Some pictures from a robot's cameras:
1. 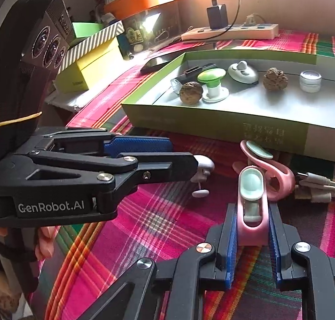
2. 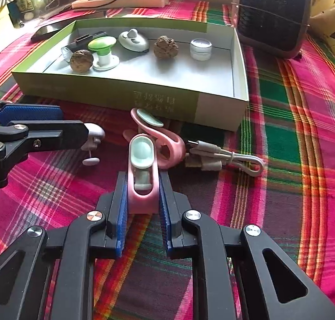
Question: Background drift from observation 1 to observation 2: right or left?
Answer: Left.

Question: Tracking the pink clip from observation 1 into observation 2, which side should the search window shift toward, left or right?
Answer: Left.

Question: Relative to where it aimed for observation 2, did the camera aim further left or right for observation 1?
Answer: Left.

